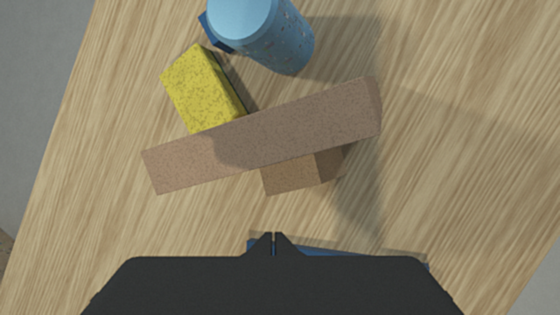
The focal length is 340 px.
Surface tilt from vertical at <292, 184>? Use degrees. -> 90
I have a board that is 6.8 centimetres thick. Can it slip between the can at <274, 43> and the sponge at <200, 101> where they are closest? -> no
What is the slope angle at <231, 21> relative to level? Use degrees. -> 0
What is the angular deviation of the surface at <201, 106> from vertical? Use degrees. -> 90
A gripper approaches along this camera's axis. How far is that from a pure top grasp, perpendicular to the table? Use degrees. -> 20
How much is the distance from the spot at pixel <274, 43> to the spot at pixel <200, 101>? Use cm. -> 13.4
